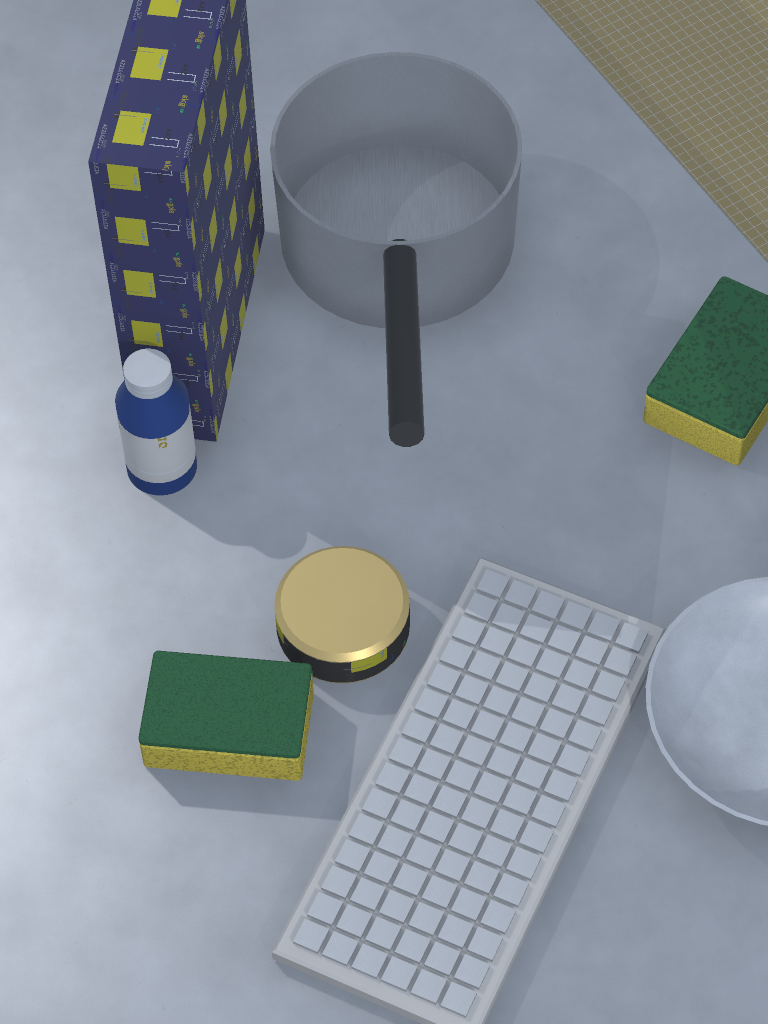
> How wide is the can, so I know how far to open the claw? I need it in metres. Number only.
0.08
> What is the direct line distance between the pot @ [390, 183] and the box @ [181, 192]? I need it in metres. Number only.
0.36
> The can @ [343, 613] from the keyboard @ [471, 799], distance? I need it in metres. Number only.
0.14
